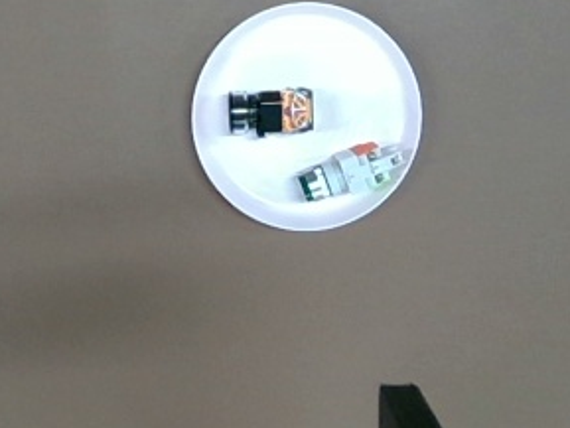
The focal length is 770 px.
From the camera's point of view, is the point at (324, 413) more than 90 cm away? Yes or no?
no
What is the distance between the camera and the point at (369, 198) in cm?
63.2
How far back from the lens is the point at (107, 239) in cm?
64.0
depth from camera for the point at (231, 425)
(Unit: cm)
68.3
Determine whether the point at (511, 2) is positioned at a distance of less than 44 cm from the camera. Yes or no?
no
